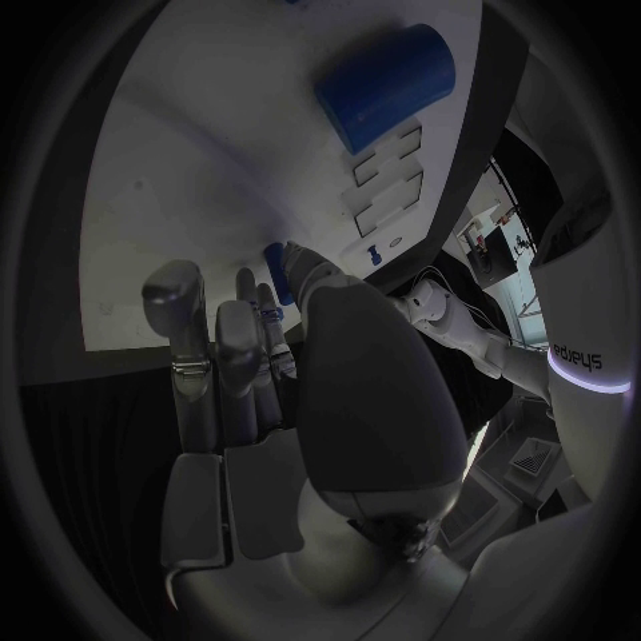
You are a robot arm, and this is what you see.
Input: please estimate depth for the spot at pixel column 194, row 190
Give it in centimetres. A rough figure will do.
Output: 6 centimetres
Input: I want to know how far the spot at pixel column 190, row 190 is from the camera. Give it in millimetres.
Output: 63 millimetres
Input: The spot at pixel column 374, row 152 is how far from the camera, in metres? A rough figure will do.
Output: 0.10 metres
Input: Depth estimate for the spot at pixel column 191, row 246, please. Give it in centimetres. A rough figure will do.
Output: 9 centimetres
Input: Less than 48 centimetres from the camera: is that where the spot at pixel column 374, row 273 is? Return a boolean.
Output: True
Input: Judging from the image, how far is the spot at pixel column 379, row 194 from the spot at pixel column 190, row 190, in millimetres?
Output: 130 millimetres
